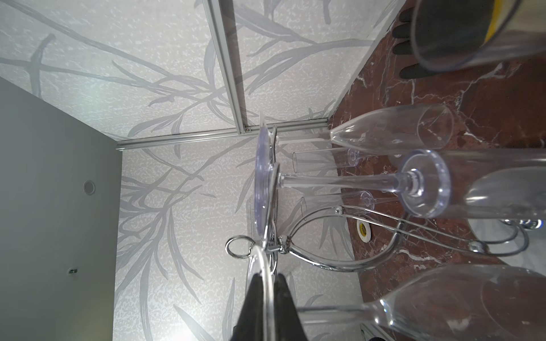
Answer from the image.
The camera is separated from the surface at (361,59) by 570 mm.
The surface at (120,326) sits 723 mm from the camera.
From the lens, the surface at (124,113) is about 674 mm away.
The estimated depth of the surface at (149,268) from the camera is 767 mm.
The image puts the surface at (230,114) at a depth of 770 mm.
The z-distance from the camera to the surface at (279,269) is 778 mm.
